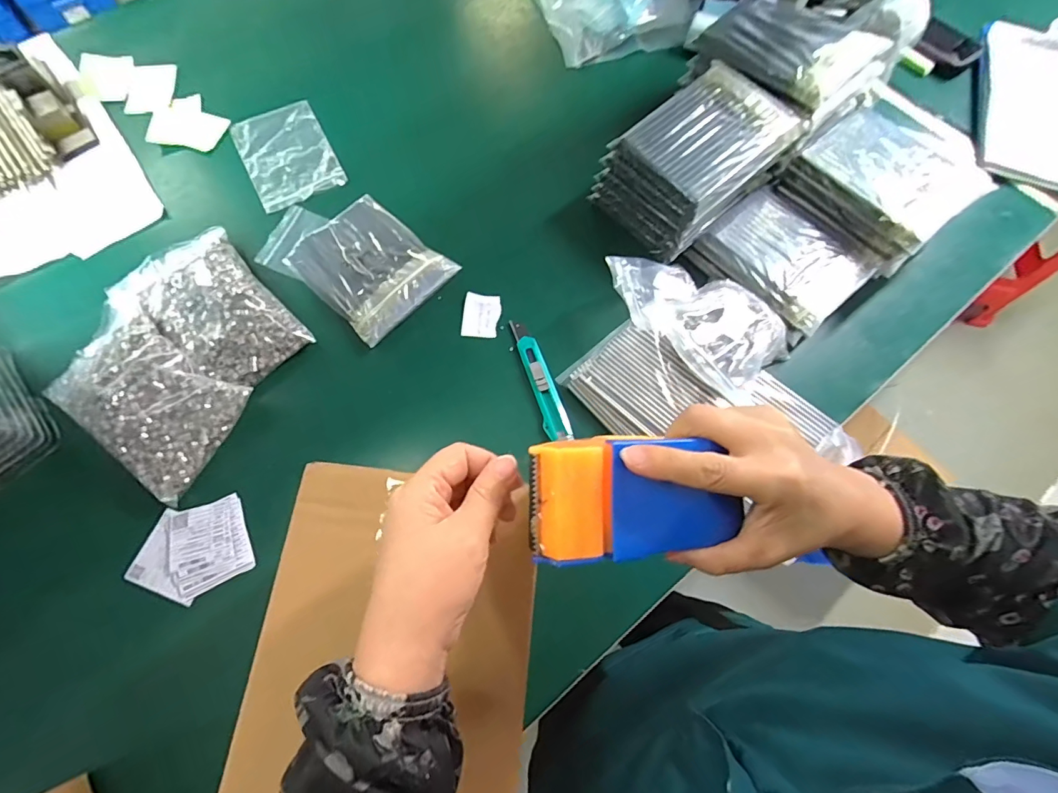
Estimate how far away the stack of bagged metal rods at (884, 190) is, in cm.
54.0
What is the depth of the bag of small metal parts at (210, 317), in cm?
55.0
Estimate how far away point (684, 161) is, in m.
0.518
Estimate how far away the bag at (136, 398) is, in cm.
51.1
